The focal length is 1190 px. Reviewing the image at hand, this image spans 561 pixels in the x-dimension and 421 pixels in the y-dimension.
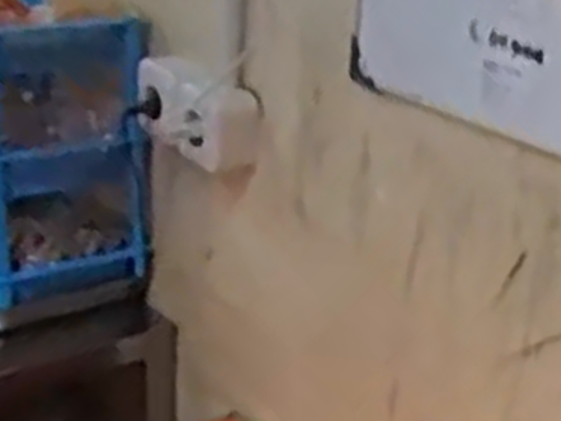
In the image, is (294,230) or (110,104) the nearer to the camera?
(294,230)

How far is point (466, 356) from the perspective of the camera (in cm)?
101.8

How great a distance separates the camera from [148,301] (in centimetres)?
151.9

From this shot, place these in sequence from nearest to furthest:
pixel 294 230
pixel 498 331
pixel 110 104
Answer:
pixel 498 331, pixel 294 230, pixel 110 104

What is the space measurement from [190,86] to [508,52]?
419mm

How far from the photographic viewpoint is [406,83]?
40.62 inches

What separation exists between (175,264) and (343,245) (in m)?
0.349

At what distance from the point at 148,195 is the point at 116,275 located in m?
0.105

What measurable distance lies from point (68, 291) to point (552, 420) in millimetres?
666

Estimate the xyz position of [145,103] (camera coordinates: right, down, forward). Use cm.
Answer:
(-14.4, -11.5, 132.5)

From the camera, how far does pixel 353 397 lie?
1.173m

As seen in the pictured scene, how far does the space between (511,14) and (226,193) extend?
1.577 ft

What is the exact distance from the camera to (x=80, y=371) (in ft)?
4.489

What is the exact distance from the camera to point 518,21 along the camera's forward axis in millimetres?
890

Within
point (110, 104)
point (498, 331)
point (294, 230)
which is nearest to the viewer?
point (498, 331)

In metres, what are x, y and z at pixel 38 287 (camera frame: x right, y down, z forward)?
(-0.263, 0.085, 1.349)

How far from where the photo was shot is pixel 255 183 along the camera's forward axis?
1257 millimetres

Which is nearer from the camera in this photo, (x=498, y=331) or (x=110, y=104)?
(x=498, y=331)

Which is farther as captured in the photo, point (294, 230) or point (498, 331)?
point (294, 230)

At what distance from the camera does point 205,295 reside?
4.596 ft

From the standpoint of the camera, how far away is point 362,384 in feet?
3.747

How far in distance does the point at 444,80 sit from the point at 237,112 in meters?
0.271

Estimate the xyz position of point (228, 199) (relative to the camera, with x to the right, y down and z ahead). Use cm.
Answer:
(-5.5, -1.1, 130.0)
